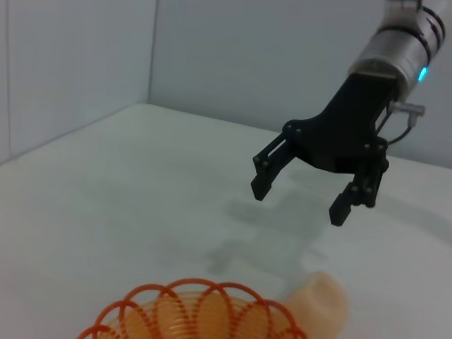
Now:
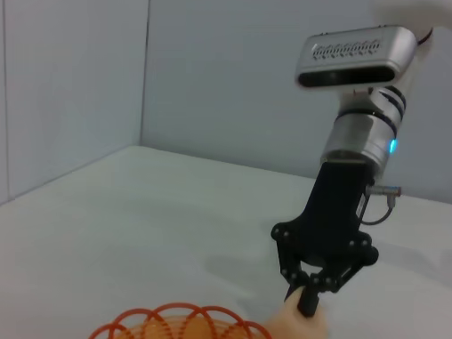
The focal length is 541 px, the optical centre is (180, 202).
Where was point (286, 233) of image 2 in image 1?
moved
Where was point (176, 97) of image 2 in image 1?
[187, 52]
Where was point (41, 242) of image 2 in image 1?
[45, 205]
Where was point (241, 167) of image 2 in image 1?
[253, 129]
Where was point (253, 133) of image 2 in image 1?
[267, 92]
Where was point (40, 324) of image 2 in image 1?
[45, 295]
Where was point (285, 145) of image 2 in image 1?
[300, 106]
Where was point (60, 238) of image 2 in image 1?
[65, 202]
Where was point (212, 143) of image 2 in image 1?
[223, 103]
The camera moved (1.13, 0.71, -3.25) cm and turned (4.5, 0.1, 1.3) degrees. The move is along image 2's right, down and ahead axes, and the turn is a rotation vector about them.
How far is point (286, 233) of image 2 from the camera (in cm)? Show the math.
In image 1: it moved, so can't triangulate
Depth by eye: about 42.8 cm
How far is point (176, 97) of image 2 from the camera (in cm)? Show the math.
In image 1: (187, 52)
Lens distortion: small
Corrected for the turn = (187, 52) rotated by (-4.5, -0.1, -1.3) degrees = (183, 97)
Disparity in x = 183 - 176 = 7 px, too small to triangulate
Depth by eye: about 89.1 cm
